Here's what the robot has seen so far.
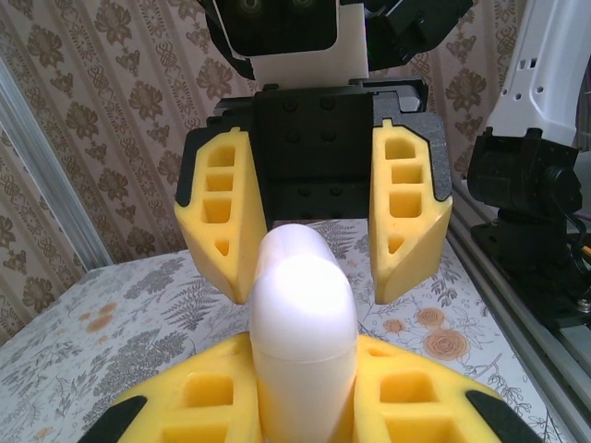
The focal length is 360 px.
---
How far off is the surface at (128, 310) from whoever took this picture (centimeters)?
~56.6 cm.
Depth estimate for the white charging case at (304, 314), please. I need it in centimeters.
~6.6 cm.
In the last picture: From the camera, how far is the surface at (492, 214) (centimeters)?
~52.6 cm.
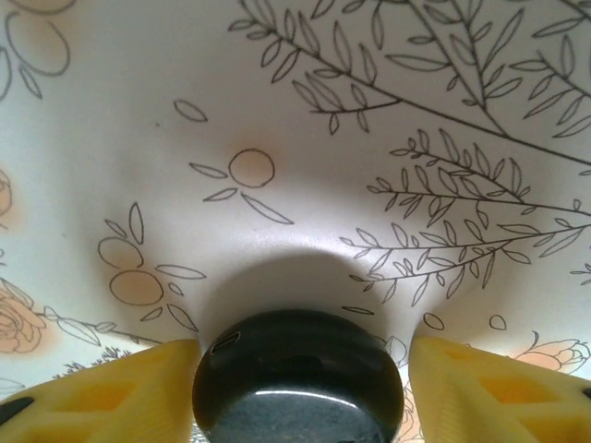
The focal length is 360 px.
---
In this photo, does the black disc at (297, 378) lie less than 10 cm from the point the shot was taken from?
Yes.
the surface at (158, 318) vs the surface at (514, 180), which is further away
The surface at (158, 318).
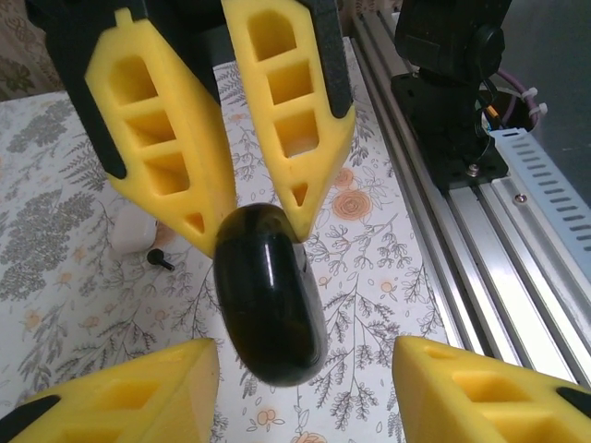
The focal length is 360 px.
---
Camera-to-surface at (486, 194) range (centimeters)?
~34.8 cm.
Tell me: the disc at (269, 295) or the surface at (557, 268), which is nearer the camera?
The disc at (269, 295).
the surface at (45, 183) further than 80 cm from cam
No.
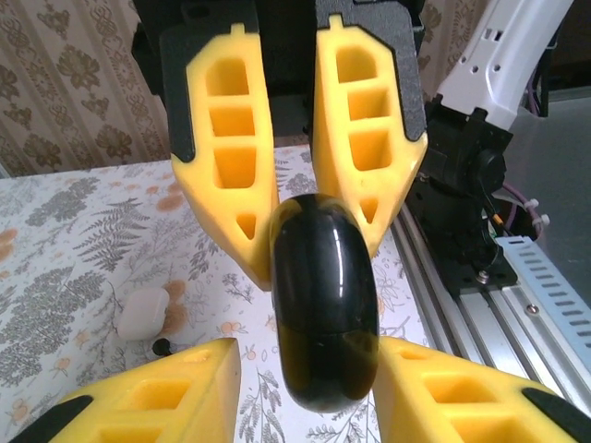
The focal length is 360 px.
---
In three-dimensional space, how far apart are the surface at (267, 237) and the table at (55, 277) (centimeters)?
~46.8 cm.
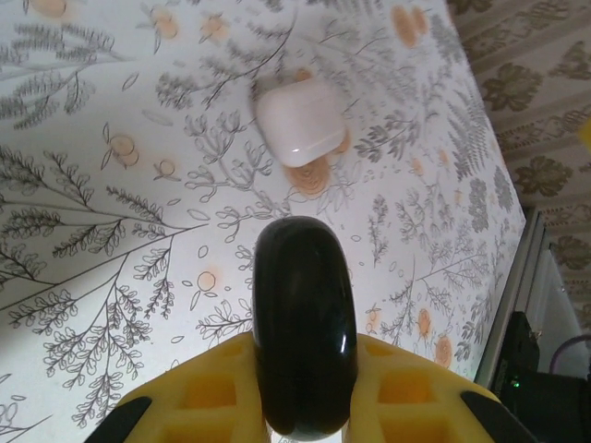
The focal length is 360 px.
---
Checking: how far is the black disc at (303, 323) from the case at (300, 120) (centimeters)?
~15.1 cm.
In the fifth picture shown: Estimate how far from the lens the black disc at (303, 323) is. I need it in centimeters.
~6.7 cm.
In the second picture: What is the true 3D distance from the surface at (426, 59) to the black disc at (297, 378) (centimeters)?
~6.2 cm.
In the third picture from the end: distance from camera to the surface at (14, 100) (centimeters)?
~61.9 cm.
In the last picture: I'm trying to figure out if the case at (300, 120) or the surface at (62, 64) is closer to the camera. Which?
The surface at (62, 64).
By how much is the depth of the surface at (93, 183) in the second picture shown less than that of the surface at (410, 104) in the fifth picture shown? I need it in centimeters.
25.9 cm.
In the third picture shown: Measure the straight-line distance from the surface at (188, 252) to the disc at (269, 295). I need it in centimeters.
~29.7 cm.
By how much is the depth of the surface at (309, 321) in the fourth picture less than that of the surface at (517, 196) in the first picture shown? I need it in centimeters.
26.8 cm.
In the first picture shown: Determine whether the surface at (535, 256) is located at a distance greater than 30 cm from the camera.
Yes.
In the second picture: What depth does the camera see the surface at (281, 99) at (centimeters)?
~6.1 cm.
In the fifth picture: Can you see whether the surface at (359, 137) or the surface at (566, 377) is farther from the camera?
The surface at (566, 377).
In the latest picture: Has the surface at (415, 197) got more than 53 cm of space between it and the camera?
No.
